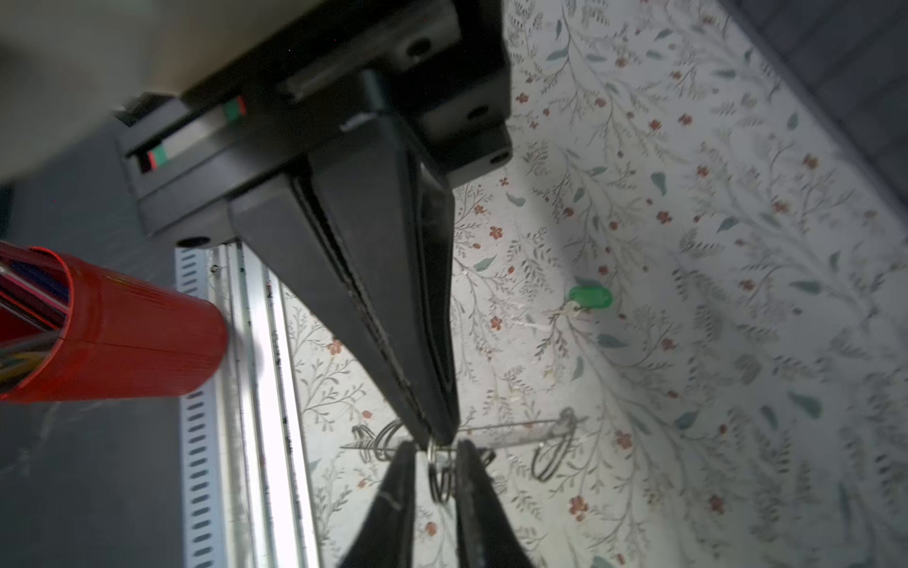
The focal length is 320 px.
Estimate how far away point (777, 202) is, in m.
0.377
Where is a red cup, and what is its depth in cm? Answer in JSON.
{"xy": [108, 334], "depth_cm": 25.0}
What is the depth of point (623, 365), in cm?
33.8
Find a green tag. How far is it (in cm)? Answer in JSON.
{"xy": [589, 296], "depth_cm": 36.1}
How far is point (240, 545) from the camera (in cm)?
31.4
